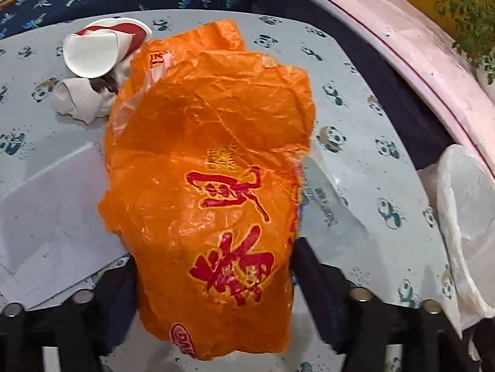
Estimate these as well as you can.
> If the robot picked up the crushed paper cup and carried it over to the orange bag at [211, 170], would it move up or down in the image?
down
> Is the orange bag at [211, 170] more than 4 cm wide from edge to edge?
Yep.
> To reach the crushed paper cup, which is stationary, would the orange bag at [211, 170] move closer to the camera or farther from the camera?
farther
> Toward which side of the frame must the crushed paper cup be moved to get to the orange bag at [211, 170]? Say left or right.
right
